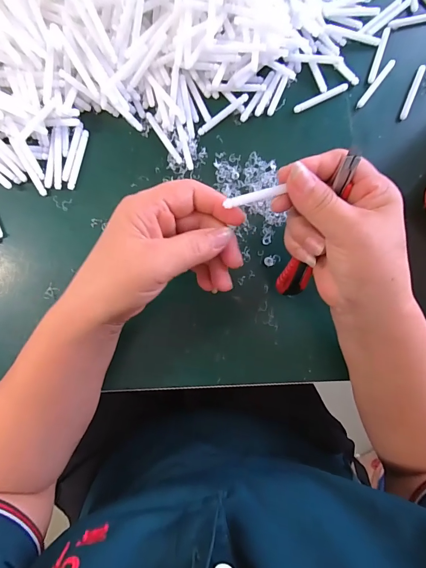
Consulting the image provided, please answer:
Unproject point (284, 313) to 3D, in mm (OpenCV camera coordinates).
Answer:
(71, 29, 327)

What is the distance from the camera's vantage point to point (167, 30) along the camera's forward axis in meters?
0.30

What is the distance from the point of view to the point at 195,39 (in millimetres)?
299

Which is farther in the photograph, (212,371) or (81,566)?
(212,371)

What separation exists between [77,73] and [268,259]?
0.25 metres

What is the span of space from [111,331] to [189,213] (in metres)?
0.11

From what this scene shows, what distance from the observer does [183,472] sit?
29.7 cm

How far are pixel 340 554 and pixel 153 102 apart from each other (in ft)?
1.25

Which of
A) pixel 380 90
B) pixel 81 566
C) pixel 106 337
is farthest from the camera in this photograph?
pixel 380 90

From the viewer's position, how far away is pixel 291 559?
0.18 metres

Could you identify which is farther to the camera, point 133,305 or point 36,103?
point 36,103

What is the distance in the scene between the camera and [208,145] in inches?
13.06

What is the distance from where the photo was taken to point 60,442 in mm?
287

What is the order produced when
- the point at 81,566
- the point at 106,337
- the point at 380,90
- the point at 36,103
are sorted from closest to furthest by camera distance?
1. the point at 81,566
2. the point at 106,337
3. the point at 36,103
4. the point at 380,90

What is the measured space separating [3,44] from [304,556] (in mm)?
434

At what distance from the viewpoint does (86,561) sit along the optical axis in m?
0.19

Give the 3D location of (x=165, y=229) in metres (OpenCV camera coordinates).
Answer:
(-0.033, -0.038, 0.231)

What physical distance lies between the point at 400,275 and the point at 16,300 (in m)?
0.33

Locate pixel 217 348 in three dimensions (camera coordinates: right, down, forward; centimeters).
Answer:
(0.5, 6.3, 32.7)

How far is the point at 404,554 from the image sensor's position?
19.1cm

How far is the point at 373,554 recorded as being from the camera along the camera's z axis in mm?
193

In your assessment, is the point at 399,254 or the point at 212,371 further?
the point at 212,371

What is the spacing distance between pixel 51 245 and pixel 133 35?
0.21 m
